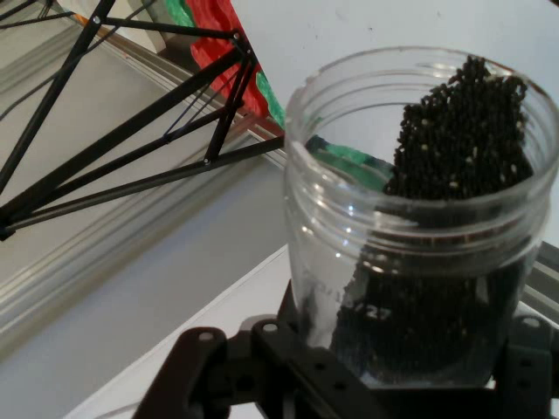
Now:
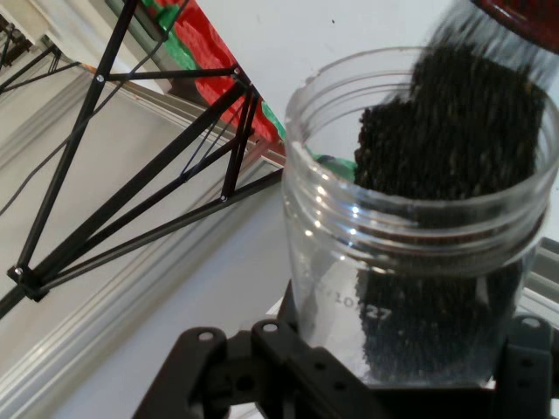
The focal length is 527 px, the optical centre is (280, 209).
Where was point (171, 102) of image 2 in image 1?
[161, 65]
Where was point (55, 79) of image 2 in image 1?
[44, 28]
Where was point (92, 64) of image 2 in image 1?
[85, 14]
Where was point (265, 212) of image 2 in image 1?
[244, 185]
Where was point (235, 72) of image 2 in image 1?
[234, 37]
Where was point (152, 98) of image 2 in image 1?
[142, 58]
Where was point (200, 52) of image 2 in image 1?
[201, 13]
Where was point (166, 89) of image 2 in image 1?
[159, 49]
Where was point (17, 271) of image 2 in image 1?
out of view
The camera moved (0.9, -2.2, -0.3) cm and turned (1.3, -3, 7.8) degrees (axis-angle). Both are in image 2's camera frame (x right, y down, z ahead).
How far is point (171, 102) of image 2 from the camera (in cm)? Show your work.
Match in image 1: (161, 65)
Lens distortion: small
Corrected for the turn = (161, 65) rotated by (-1.3, 3, -7.8) degrees = (173, 95)
Parallax in y = 95 - 102 = -7 px, too small to triangulate
Depth by eye: about 152.0 cm
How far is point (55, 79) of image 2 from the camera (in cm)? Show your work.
Match in image 1: (44, 28)
Lens distortion: small
Corrected for the turn = (44, 28) rotated by (-1.3, 3, -7.8) degrees = (57, 76)
Parallax in y = 76 - 79 = -3 px, too small to triangulate
Depth by eye: about 296.6 cm
